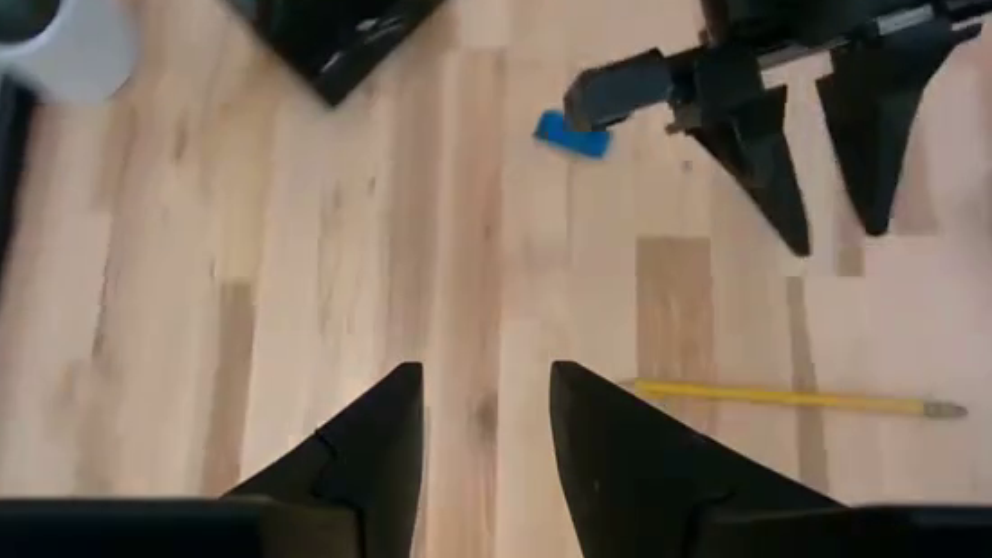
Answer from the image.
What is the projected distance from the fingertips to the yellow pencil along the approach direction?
That'd be 19.4cm.
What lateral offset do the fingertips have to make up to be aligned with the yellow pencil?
Probably 27.2cm right.
